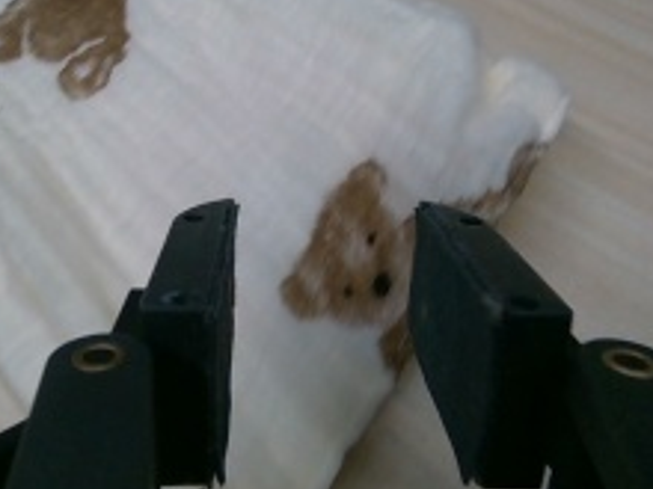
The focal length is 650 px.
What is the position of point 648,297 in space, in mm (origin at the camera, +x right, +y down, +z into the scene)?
(70, 11, 150)

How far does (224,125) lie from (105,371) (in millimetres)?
123

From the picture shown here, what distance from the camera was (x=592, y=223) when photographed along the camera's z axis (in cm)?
16.0

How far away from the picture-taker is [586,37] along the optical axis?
188mm

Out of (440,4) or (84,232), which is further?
(440,4)

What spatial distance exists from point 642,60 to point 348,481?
13.7 cm

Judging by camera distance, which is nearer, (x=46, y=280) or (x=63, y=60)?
(x=46, y=280)

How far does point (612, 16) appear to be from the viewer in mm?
191

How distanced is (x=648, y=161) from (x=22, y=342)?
0.159 meters

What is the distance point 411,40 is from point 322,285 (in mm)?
82

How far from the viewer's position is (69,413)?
59mm

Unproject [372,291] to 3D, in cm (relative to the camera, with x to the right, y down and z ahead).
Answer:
(1.0, 1.1, 15.2)

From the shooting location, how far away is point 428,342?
94 mm

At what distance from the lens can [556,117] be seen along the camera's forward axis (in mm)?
170

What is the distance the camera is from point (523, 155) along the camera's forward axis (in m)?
0.163

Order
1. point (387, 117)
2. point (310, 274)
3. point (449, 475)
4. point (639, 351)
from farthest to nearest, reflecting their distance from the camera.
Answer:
point (387, 117) → point (310, 274) → point (449, 475) → point (639, 351)

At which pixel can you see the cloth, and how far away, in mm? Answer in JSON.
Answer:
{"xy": [194, 72], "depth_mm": 189}

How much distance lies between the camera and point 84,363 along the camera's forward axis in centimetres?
6.7
